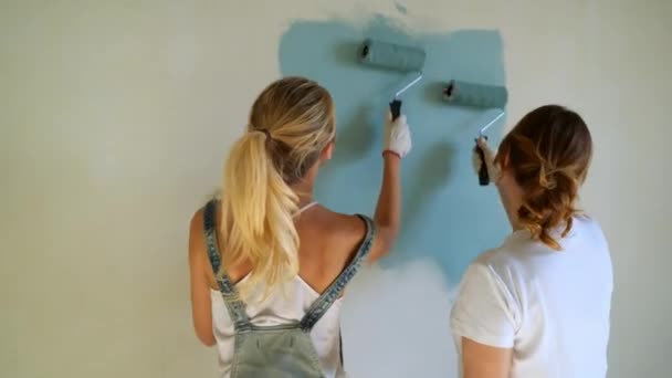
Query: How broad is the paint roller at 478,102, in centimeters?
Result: The paint roller at 478,102 is roughly 16.3 cm across.
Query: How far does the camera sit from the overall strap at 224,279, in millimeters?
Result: The z-distance from the camera to the overall strap at 224,279 is 1476 mm.
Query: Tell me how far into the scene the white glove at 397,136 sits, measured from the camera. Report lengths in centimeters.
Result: Seen from the camera, the white glove at 397,136 lies at a depth of 183.1 cm.
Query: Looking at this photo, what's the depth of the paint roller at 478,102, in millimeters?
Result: Along the camera's viewing axis, the paint roller at 478,102 is 1989 mm out.
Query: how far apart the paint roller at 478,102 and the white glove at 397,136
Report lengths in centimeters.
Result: Measured point to point, the paint roller at 478,102 and the white glove at 397,136 are 30.2 cm apart.
